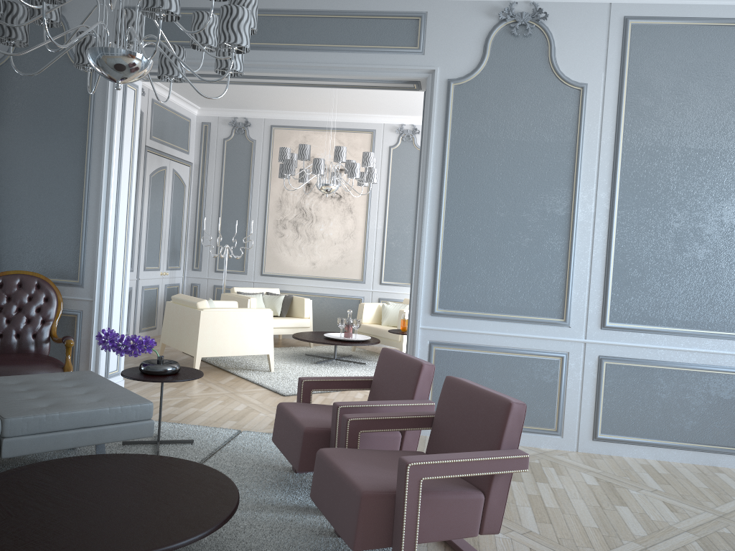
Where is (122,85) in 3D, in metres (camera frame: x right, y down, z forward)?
(-1.62, -1.18, 4.22)

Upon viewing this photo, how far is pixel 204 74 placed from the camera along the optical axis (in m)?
4.16

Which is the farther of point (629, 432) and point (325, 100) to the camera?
point (325, 100)

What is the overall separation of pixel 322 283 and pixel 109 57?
5536 millimetres

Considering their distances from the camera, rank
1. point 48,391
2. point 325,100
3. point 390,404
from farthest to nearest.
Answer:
1. point 325,100
2. point 48,391
3. point 390,404

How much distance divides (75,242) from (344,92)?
3.36 meters

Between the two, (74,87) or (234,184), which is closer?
(74,87)

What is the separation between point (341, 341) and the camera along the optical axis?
239 inches

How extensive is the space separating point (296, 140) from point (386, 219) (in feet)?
4.80

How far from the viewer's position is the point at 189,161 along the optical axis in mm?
7783

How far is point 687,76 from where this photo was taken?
3690mm

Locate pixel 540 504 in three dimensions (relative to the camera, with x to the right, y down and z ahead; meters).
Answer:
(0.79, 1.09, 2.91)

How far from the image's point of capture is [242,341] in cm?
536

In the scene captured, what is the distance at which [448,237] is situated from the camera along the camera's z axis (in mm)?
3876

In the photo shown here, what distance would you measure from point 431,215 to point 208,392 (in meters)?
2.13

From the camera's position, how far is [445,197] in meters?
3.87

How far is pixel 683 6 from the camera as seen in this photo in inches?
145

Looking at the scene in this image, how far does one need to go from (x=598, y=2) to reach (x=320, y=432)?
9.69ft

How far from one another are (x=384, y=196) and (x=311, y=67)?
3.66m

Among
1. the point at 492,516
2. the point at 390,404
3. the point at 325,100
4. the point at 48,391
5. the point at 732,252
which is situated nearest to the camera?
the point at 492,516

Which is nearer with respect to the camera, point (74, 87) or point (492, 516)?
point (492, 516)

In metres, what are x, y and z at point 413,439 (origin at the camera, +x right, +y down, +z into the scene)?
(0.20, 0.76, 2.78)

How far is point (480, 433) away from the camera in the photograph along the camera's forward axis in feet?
7.25
